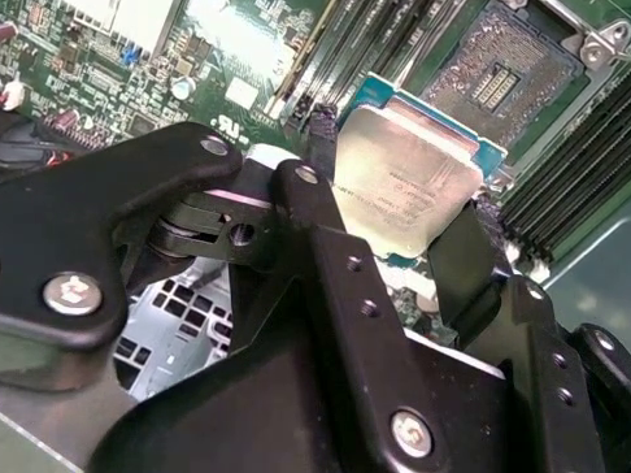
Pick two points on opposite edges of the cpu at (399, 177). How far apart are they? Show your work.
True span ≈ 4.1 cm
Edge pixels: (336, 139), (457, 212)
Span in pixels = sqrt((457 - 336)^2 + (212 - 139)^2) = 141 px
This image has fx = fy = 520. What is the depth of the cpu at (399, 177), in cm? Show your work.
Distance from the camera = focal length * true span / span in pixels = 520 * 4.1 / 141 = 15.1 cm
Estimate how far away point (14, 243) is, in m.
0.062
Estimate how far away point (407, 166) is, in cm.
14.2
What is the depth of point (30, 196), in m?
0.070
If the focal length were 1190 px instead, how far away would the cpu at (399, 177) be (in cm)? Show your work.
Distance from the camera = focal length * true span / span in pixels = 1190 * 4.1 / 141 = 34.6 cm
